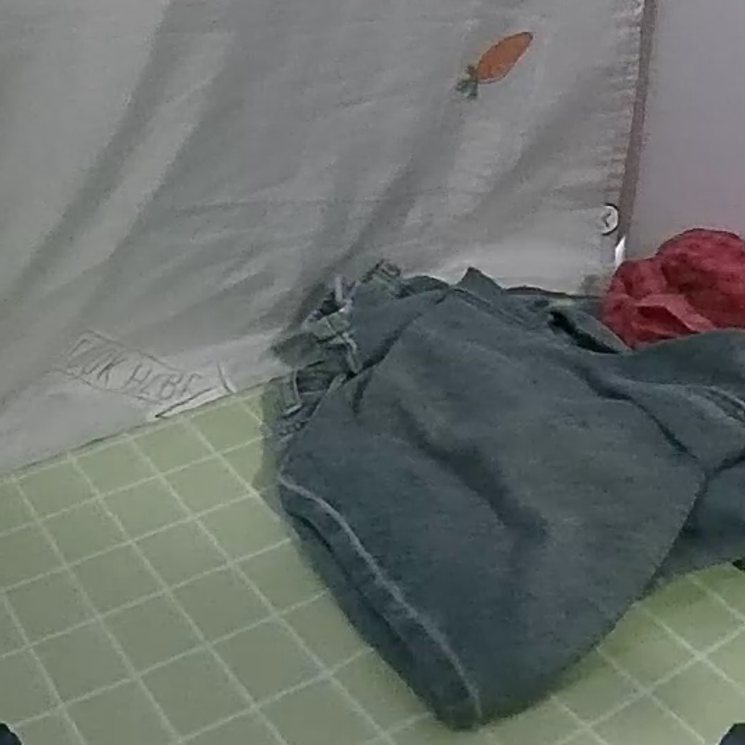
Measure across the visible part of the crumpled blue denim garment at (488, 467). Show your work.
Physical size ≈ 24.4 cm
Edge pixels: (315, 572), (713, 332)
Size in pixels = √((713 − 315)² + (572 − 332)²) = 465 px
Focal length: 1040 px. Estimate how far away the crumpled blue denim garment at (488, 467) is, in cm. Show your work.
Depth = focal length × physical size ÷ size in pixels = 1040 × 24.4 ÷ 465 = 54.6 cm
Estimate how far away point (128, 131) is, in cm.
56.6
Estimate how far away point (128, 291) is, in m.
0.625
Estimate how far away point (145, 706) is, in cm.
45.7
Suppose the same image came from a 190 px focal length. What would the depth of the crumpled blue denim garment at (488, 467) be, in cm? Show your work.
Depth = focal length × physical size ÷ size in pixels = 190 × 24.4 ÷ 465 = 10.0 cm
